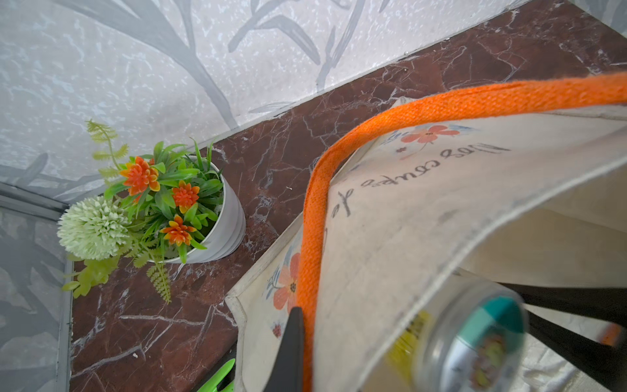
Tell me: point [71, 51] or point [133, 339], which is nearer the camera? Point [71, 51]
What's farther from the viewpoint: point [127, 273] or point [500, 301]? Point [127, 273]
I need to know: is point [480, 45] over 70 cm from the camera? No
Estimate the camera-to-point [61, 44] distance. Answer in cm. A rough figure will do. 27 cm
